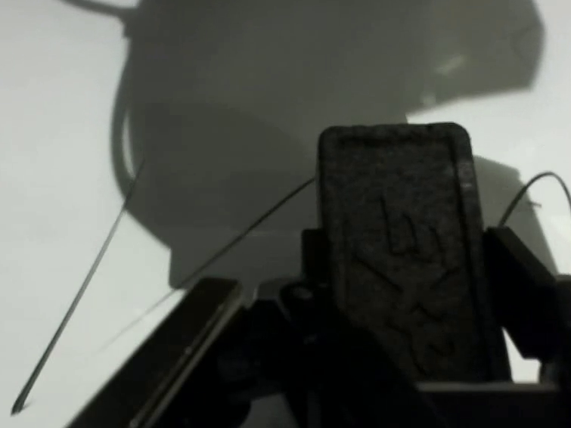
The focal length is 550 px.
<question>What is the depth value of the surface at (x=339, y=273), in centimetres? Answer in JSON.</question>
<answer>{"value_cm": 16.2}</answer>
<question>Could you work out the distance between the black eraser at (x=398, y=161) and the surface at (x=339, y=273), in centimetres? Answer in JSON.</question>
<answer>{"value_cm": 4.4}</answer>
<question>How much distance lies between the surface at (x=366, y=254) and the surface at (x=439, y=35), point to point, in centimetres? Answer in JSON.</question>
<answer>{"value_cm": 23.9}</answer>
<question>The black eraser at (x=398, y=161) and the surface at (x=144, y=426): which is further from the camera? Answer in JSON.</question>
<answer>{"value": "black eraser at (x=398, y=161)"}</answer>
